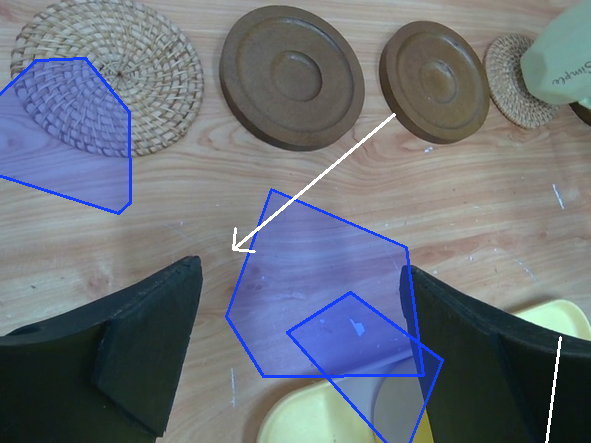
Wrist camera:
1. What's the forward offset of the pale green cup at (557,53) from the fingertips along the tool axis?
22 cm
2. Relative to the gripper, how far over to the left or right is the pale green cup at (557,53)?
21 cm right
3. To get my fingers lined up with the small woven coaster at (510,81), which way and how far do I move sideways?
20 cm right
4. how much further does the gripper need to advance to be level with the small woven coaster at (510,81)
25 cm
